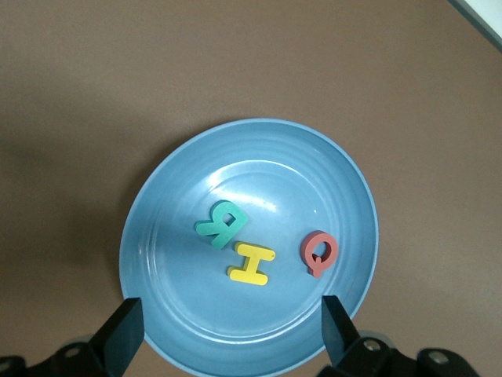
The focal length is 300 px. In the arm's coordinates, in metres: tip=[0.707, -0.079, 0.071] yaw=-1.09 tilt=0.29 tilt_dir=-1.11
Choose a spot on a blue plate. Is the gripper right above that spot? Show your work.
Blue plate: pixel (181, 315)
Where the gripper would land: (211, 258)
Offset right in the picture: about -0.024 m
Offset up in the picture: about -0.040 m
Picture right, in the arm's axes = (cos(yaw), sin(yaw)) = (cos(-1.09), sin(-1.09)) = (0.462, -0.887)
Picture up, in the arm's axes = (-sin(yaw), cos(yaw)) = (0.887, 0.462)
Move = offset right * picture right + offset up * picture up = -0.024 * (0.462, -0.887) + (-0.040) * (0.887, 0.462) = (-0.047, 0.003) m
Goal = tip + move = (0.707, -0.079) + (-0.047, 0.003) = (0.660, -0.076) m
Distance to move = sqrt((-0.047)^2 + 0.003^2) = 0.047 m
Lined up (within 0.02 m)? 0.047 >= 0.02, so no
